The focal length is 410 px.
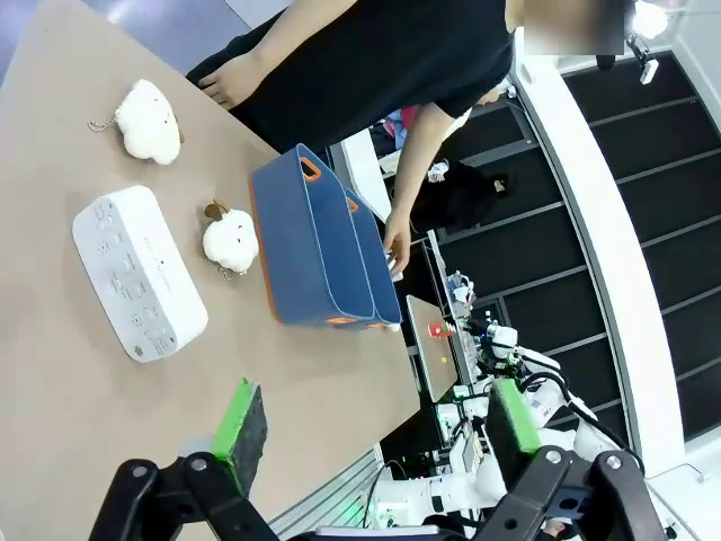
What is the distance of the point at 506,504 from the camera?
7.7 centimetres

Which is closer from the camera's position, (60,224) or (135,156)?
(60,224)

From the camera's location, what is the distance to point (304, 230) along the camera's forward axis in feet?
1.830

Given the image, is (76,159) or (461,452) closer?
(76,159)

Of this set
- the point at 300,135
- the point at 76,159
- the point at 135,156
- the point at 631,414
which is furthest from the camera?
the point at 631,414

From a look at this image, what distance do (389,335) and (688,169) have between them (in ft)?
14.510

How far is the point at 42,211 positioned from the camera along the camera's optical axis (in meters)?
0.256

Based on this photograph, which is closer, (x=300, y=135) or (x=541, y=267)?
(x=300, y=135)

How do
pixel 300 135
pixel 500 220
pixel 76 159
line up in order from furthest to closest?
1. pixel 500 220
2. pixel 300 135
3. pixel 76 159

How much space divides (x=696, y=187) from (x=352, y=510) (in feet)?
15.419

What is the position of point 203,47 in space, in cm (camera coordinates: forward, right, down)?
(204.3, -93.4, -136.0)

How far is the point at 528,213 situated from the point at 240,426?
4.753m

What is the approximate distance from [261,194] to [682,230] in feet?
14.910

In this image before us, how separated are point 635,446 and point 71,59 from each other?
16.212 ft

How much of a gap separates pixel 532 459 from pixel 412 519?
105.3 centimetres

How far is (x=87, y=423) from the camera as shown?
24.7cm

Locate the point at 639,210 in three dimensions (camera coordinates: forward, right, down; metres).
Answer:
(3.600, 2.970, -0.706)

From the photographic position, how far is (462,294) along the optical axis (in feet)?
13.694

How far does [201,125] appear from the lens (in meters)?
0.522

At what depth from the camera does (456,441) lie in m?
2.159

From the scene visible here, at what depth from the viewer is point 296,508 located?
2.229 feet

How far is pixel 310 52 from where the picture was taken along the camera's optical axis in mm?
697

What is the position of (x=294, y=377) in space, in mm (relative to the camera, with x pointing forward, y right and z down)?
(570, -94, 144)
